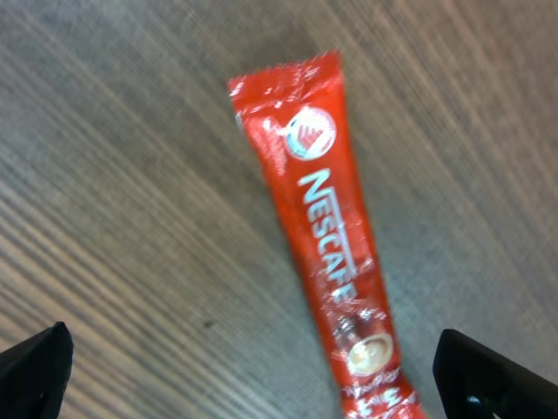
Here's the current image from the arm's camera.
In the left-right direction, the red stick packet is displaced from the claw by 9 mm to the right.
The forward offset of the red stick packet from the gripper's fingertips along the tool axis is 41 mm.
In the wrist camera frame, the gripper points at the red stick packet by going up.
